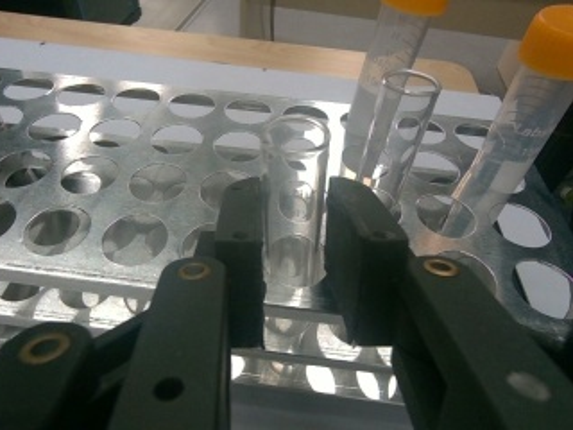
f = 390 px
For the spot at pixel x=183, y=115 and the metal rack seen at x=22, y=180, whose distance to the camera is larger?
The spot at pixel x=183, y=115
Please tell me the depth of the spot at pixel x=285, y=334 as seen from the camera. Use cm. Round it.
12 centimeters
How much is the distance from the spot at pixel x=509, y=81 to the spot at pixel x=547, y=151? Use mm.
718 millimeters
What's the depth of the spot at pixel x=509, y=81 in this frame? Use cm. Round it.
178 centimeters
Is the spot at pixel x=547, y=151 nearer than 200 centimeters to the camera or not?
Yes
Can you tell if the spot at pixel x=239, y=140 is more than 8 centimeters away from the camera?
Yes
